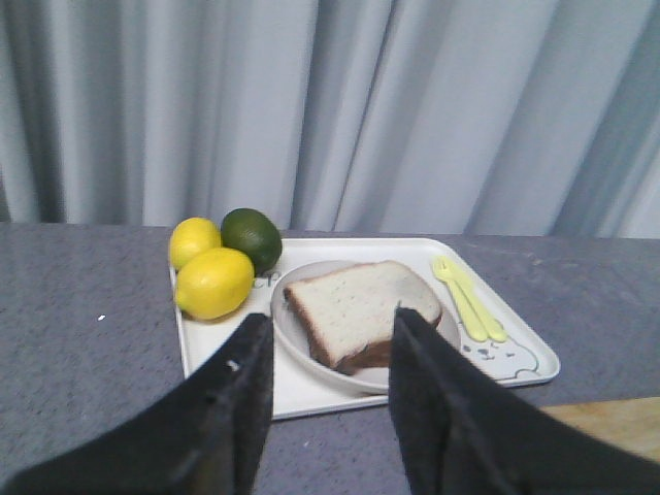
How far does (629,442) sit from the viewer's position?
454 mm

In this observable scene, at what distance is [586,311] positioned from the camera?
652mm

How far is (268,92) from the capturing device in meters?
0.59

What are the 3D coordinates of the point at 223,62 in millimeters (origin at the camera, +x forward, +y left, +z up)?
(578, 122, 185)

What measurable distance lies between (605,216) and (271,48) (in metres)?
0.65

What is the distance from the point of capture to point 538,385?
0.52 m

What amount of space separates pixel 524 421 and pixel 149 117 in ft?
1.87

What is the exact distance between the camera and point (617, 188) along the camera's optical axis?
861mm

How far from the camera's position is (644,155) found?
2.718 feet

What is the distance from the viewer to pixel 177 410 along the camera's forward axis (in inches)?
2.89

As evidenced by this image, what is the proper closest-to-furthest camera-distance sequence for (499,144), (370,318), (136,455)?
(136,455)
(370,318)
(499,144)

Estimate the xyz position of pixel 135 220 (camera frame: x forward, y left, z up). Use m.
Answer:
(0.654, 0.251, 0.006)

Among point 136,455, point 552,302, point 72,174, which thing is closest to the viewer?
point 136,455

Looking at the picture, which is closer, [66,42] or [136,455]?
[136,455]

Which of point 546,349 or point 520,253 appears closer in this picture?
point 546,349

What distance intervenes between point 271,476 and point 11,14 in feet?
1.63

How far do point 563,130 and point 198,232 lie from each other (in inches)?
21.93

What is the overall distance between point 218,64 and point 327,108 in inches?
5.49

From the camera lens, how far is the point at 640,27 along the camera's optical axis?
701 millimetres

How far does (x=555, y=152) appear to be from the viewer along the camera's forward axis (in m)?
0.78

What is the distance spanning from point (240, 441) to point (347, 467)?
1.112 feet

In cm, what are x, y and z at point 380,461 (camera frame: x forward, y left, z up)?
(39.8, -3.8, -18.5)

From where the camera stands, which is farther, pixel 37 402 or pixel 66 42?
pixel 66 42
